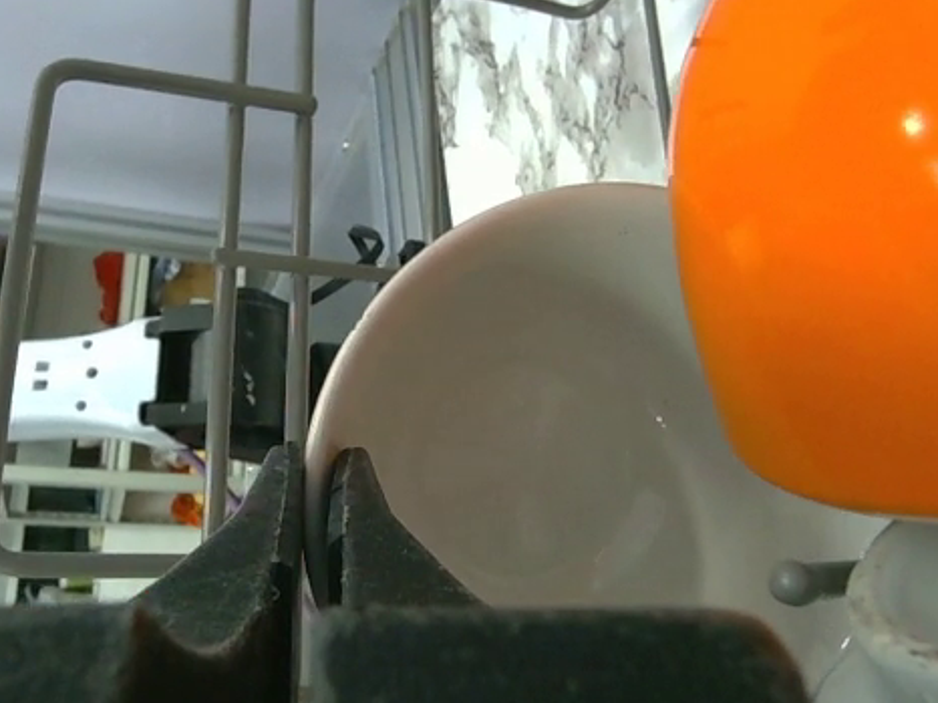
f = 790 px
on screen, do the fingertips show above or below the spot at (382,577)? above
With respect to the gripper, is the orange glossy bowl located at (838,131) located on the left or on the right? right
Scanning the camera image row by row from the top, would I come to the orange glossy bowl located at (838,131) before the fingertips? yes
